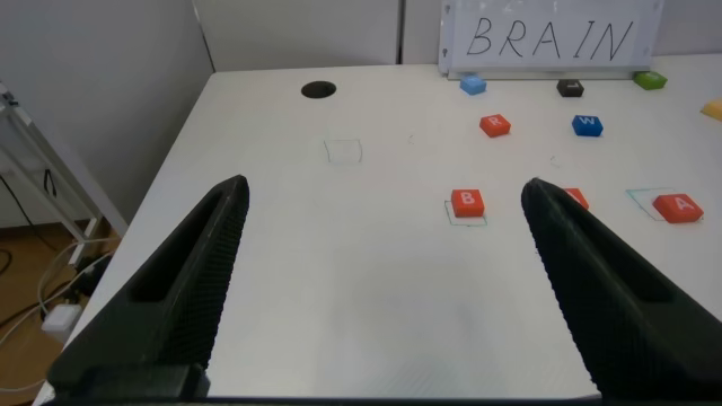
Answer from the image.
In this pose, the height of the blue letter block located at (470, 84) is 0.7 inches.
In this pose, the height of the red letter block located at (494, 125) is 0.7 inches.
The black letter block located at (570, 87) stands 0.7 inches high.
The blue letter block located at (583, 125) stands 0.7 inches high.
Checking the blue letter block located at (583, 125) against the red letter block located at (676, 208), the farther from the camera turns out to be the blue letter block.
